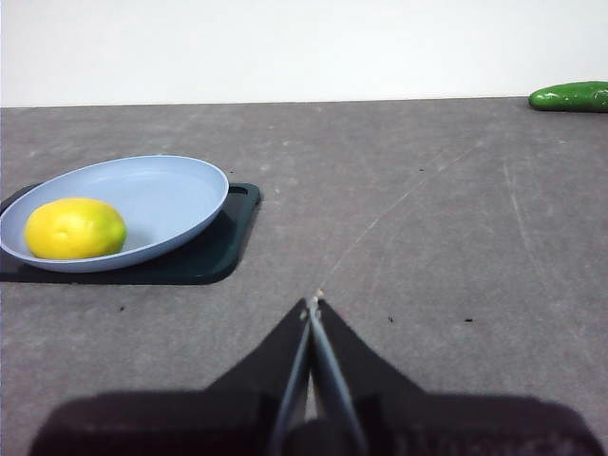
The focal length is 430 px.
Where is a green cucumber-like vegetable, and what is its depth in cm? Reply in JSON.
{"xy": [573, 95], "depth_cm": 64.2}
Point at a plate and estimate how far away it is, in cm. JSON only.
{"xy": [171, 196], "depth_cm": 44.4}
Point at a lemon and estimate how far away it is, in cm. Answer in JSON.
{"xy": [75, 228], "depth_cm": 31.8}
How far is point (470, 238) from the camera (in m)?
0.380
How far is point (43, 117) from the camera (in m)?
0.741
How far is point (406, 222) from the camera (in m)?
0.408
